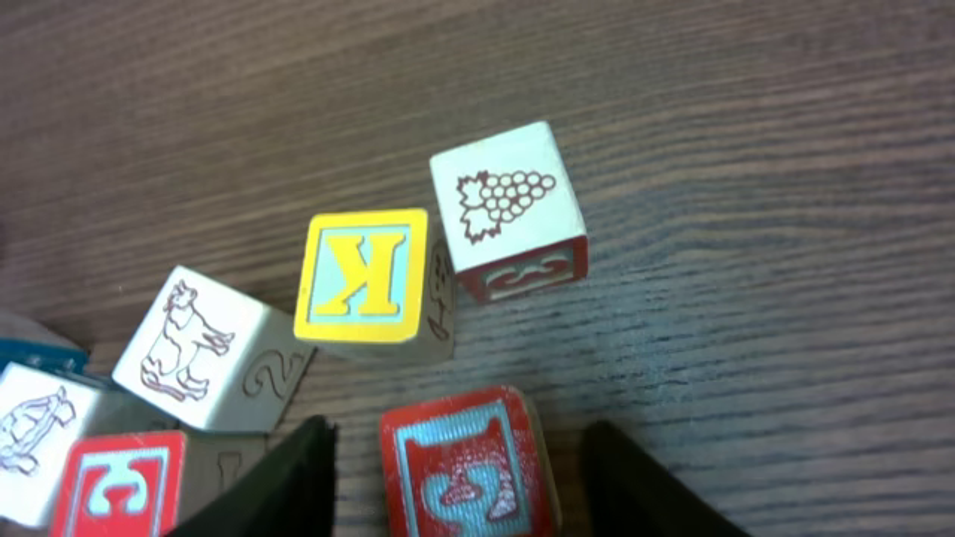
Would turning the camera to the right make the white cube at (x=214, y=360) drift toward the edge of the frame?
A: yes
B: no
A
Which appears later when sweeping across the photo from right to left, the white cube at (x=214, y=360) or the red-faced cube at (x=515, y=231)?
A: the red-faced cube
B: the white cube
B
